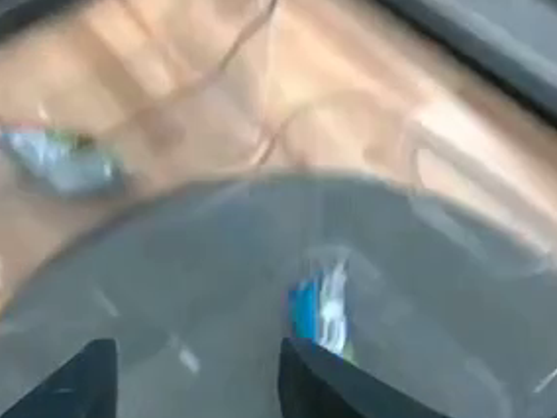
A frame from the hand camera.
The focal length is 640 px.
So how far away from us is the spot at (242, 16) in this picture? Reply in plain English.
540 mm from the camera.

So how far away from us is the spot at (424, 75) in this picture? Reply in plain English.
486 mm from the camera.

So how far away from us is the spot at (405, 224) in this picture? Reply in plain English.
406 mm from the camera.

So how far away from us is the spot at (401, 165) in this picture? Reply in plain English.
437 mm from the camera.

So how far away from us is the spot at (155, 199) in this picture? Reply in plain English.
426 mm from the camera.

So how far away from us is the spot at (232, 12) in this picture? Reply in plain English.
544 mm from the camera.

Estimate the distance between the camera and the spot at (95, 81). Reply in plain English.
Maybe 501 mm.

Distance from the spot at (401, 165) to the spot at (232, 12)? Reply in plain English.
Best guess: 207 mm.

